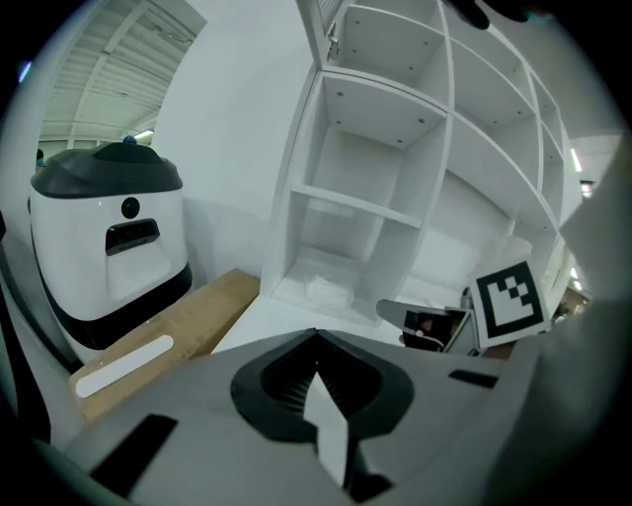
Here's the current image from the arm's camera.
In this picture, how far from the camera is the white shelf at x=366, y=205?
Estimated at 252 millimeters.
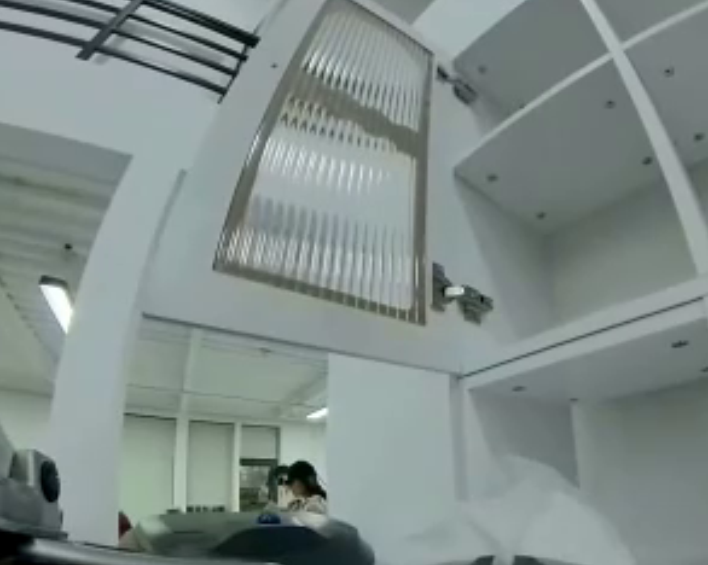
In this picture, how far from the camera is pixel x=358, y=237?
Estimated at 414 millimeters.
